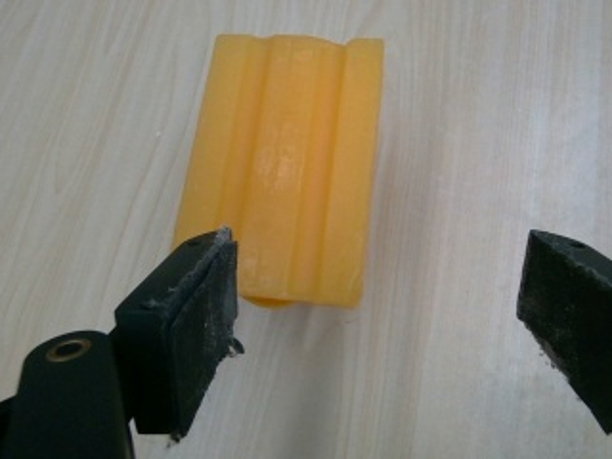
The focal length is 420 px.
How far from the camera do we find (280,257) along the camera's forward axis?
0.486 ft

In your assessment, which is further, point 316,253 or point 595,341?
point 316,253

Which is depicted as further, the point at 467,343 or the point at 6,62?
the point at 6,62

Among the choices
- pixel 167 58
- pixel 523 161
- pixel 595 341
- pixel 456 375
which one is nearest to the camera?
pixel 595 341

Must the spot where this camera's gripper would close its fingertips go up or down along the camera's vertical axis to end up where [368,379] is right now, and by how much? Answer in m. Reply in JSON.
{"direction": "down", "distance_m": 0.070}

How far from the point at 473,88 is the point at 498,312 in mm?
134

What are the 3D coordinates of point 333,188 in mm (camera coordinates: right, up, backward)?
(10, 15, -151)

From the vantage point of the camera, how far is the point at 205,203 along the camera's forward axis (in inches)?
6.16

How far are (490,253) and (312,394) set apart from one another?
4.78 inches

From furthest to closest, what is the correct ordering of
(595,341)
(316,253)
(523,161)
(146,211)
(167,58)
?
(167,58), (146,211), (523,161), (316,253), (595,341)

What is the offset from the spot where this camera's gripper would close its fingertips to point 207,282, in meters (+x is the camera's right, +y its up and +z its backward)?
(-0.038, -0.002, 0.032)

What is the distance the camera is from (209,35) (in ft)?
0.918

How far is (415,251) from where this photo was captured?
0.739 feet

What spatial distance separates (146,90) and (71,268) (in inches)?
4.69

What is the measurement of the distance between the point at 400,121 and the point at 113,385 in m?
0.221

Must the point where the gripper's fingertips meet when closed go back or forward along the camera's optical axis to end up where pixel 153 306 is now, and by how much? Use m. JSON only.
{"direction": "back", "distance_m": 0.045}

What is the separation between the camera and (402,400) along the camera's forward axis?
208 millimetres

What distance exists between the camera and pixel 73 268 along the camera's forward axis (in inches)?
9.97

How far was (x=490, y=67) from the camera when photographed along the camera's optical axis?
9.67 inches

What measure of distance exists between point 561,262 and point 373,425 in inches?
6.23

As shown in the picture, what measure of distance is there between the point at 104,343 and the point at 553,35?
292 mm

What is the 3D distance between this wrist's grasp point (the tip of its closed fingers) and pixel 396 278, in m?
0.117

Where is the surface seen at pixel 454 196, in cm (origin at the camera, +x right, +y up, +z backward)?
(8.4, 1.9, -23.0)

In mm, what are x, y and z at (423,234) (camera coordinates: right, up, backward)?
(66, -3, -227)

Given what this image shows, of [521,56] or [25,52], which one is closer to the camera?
[521,56]

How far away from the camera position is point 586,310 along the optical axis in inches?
2.85

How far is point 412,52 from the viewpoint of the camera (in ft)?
0.840
